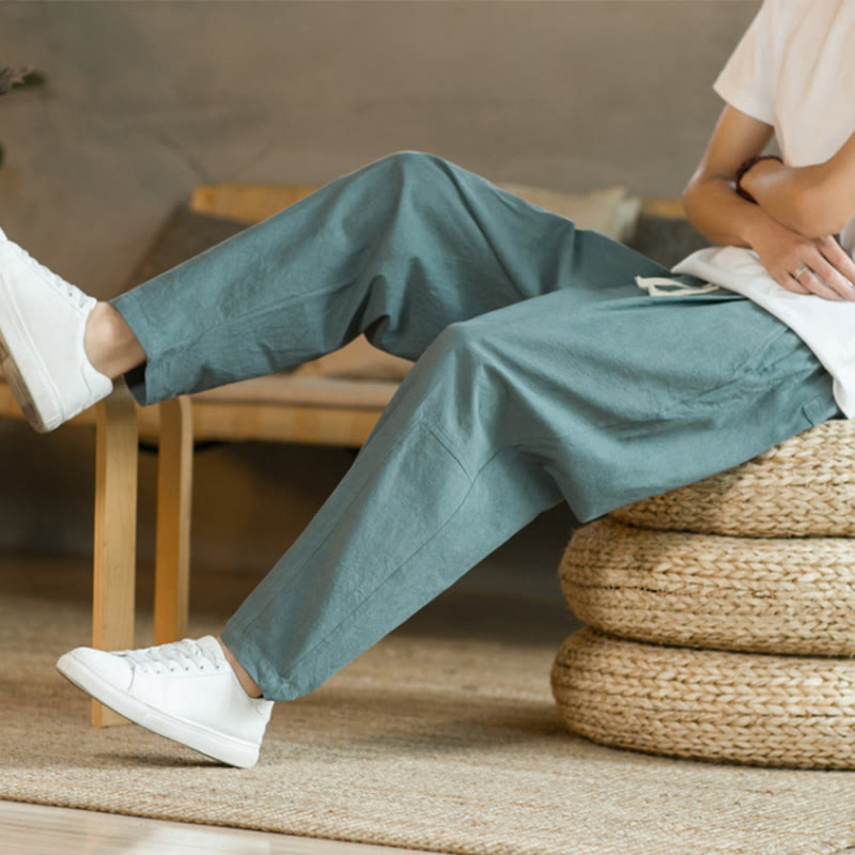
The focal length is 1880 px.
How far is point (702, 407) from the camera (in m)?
2.395
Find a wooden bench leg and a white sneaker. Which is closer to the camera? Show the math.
Wooden bench leg: at (114, 531), depth ≈ 259.3 cm
White sneaker: at (176, 695), depth ≈ 226.1 cm
Comparison: 226.1 < 259.3
Closer to the camera: white sneaker
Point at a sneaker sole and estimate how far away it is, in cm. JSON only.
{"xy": [157, 717], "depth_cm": 225.7}
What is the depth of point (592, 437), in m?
2.345
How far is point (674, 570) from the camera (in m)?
2.491
